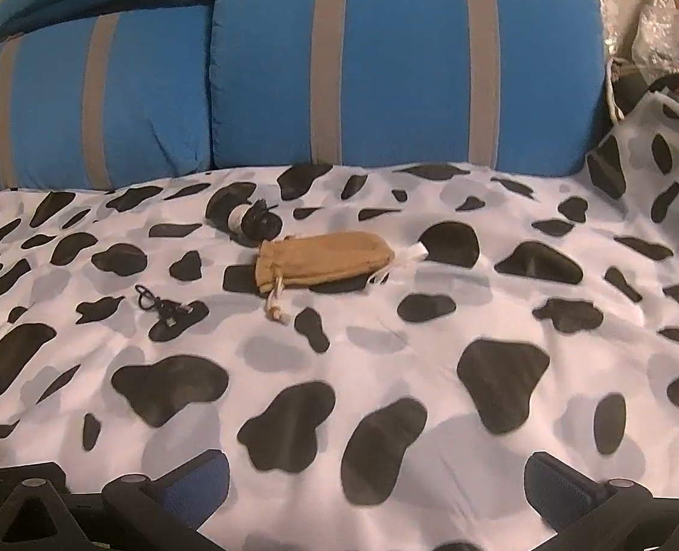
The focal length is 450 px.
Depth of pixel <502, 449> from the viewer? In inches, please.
10.3 inches
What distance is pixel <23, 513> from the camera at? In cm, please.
6.4 centimetres
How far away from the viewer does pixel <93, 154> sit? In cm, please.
66.8 centimetres
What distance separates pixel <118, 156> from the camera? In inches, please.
26.4 inches
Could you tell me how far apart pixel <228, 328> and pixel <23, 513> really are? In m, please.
0.330 metres
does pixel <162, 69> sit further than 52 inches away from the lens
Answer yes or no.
No
